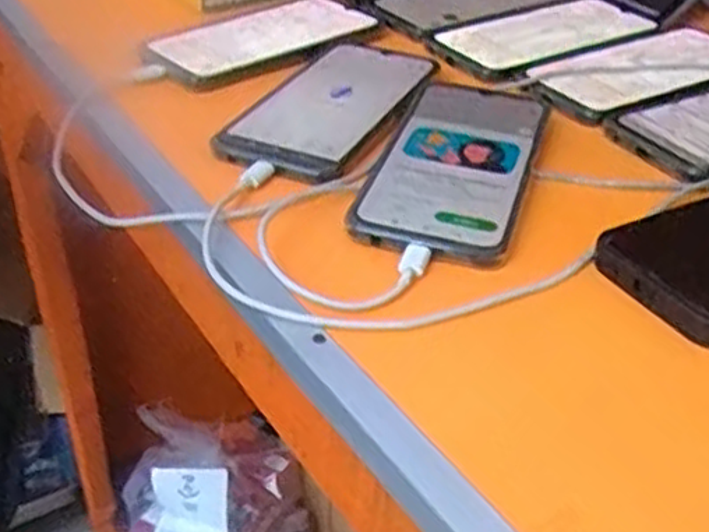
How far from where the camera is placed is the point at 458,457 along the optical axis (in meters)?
0.319

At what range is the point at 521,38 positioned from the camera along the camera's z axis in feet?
2.080

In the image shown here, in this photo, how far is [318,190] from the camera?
0.462 m

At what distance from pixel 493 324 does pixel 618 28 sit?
35.4 cm

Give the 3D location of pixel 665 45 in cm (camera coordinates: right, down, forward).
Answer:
(21.2, -15.1, 61.6)

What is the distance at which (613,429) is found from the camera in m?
0.331

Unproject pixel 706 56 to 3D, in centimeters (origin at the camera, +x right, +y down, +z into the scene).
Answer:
(23.4, -13.9, 60.0)

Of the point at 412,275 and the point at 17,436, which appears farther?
the point at 17,436

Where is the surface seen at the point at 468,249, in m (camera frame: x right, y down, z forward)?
(0.054, -0.008, 0.421)

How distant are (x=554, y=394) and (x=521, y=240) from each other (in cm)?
10.2

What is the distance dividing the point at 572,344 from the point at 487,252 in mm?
71

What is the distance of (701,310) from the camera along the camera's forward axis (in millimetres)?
380

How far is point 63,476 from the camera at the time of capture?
127.3 centimetres

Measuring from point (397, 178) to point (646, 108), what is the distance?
18.0 cm

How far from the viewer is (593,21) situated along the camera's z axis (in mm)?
653

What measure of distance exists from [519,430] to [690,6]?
18.18 inches

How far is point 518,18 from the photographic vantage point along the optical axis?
0.664 m

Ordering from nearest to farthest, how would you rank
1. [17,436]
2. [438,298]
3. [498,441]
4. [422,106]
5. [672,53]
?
[498,441]
[438,298]
[422,106]
[672,53]
[17,436]

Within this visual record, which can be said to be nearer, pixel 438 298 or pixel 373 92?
pixel 438 298

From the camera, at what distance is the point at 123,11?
29.02 inches

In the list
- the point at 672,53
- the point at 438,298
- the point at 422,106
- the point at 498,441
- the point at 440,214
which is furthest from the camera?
the point at 672,53
